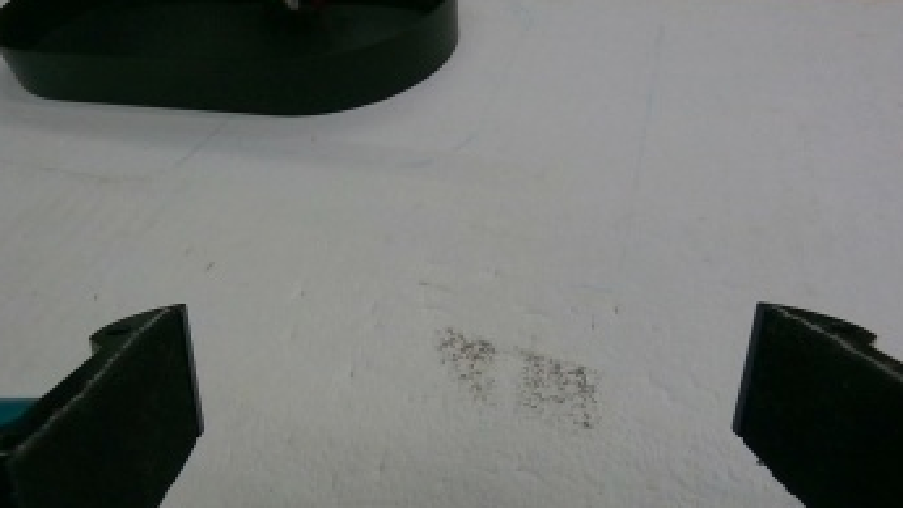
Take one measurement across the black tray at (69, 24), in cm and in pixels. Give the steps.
Real size ≈ 25.0 cm
Edges: (3, 52), (448, 52)
Size in pixels = 448 - 3 = 445 px
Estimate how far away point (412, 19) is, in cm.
34.3
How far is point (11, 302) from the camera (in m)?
0.22
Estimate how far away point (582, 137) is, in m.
0.25
